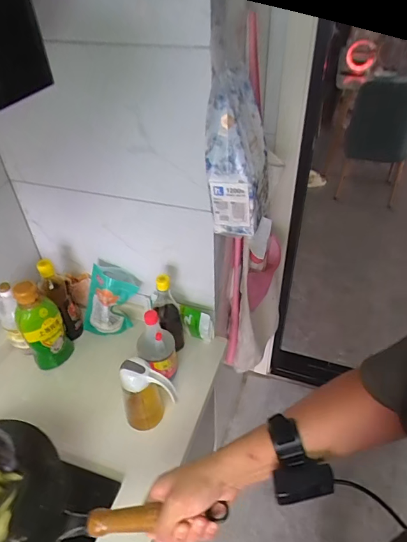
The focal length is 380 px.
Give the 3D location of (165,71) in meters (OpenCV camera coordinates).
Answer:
(-0.068, -0.359, 0.691)

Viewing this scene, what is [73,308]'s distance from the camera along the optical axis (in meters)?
1.06

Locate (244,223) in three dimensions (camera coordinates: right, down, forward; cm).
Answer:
(8.2, -9.5, 76.5)

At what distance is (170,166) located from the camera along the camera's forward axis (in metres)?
0.77

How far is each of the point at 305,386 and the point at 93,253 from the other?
137.3cm

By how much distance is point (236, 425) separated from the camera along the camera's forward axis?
1.80m

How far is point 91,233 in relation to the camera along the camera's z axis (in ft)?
3.31

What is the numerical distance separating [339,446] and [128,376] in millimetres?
431

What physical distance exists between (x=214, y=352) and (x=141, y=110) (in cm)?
61.4

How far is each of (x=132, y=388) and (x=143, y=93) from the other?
23.34 inches

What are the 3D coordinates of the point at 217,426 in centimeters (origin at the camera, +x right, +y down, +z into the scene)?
(6.3, 71.6, 176.1)

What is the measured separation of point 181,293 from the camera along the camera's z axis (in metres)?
1.03

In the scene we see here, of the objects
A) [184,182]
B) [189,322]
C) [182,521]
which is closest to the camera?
[182,521]

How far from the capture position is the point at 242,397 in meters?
1.88

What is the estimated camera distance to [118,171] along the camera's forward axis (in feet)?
2.74

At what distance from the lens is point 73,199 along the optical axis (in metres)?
0.94

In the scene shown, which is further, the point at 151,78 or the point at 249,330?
the point at 249,330

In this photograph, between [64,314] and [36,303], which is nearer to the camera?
[36,303]

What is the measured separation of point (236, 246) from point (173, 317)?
0.26 metres

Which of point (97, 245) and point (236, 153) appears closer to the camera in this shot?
point (236, 153)

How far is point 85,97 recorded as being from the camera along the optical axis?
32.50 inches

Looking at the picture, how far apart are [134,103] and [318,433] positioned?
712 mm

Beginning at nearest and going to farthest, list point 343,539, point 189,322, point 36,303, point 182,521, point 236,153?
point 182,521
point 236,153
point 36,303
point 189,322
point 343,539
